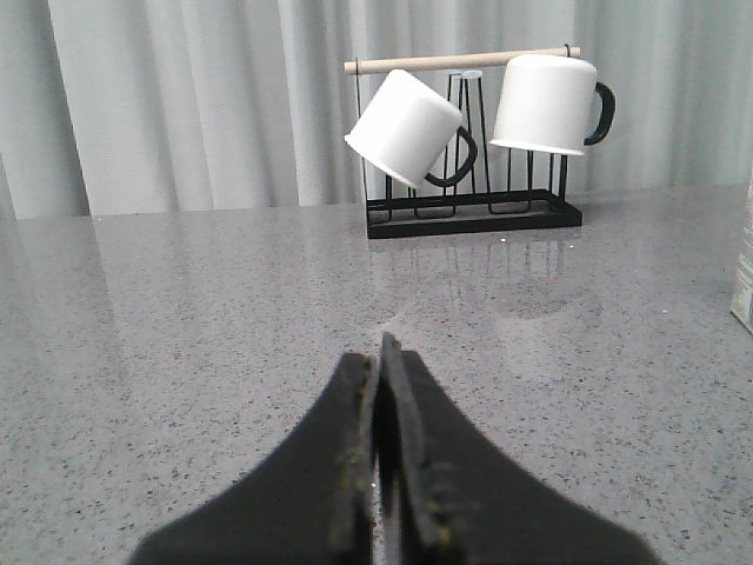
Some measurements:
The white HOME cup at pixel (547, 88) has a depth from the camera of 0.53 m.
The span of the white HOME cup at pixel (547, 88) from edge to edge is 0.08 m.
